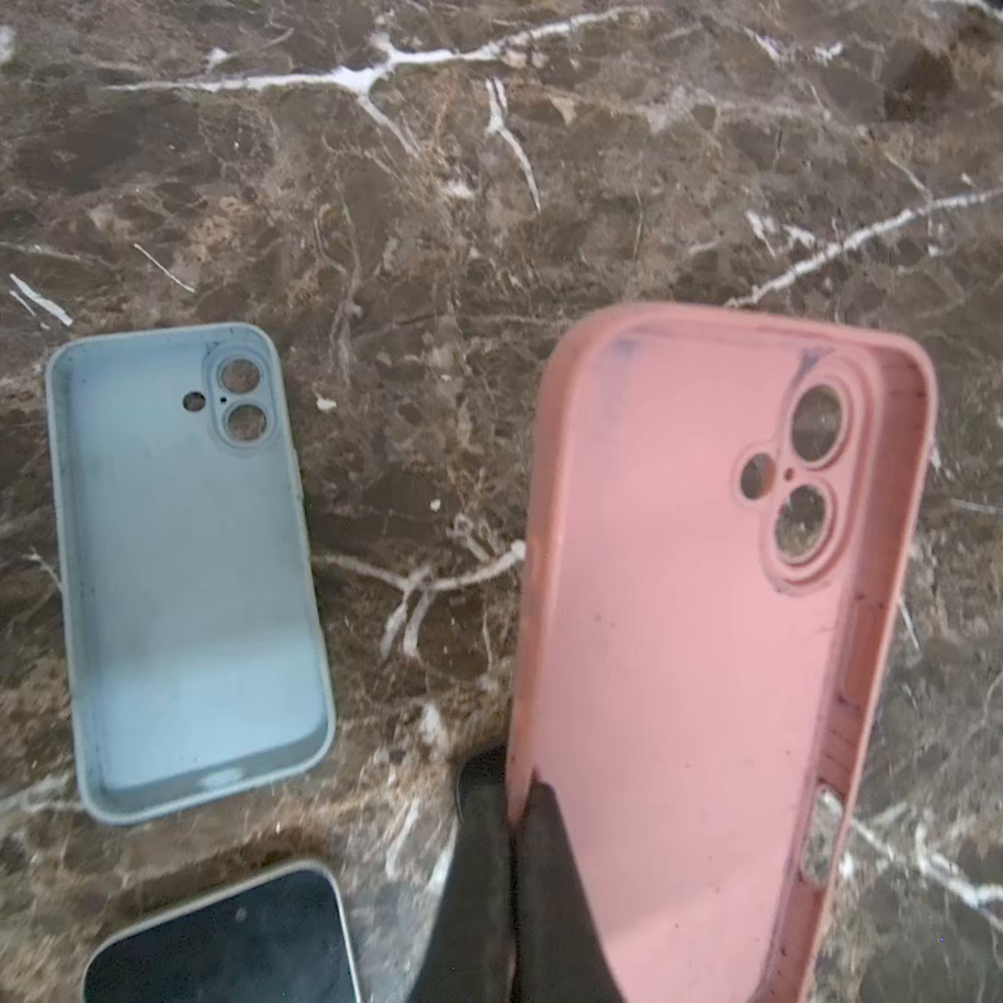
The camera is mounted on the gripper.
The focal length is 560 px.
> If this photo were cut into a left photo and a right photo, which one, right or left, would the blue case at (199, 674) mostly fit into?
Left.
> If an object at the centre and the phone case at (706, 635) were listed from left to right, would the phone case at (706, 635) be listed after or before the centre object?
After.
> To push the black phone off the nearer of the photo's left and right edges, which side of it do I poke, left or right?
Right.
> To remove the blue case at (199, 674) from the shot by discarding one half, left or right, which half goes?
Left.
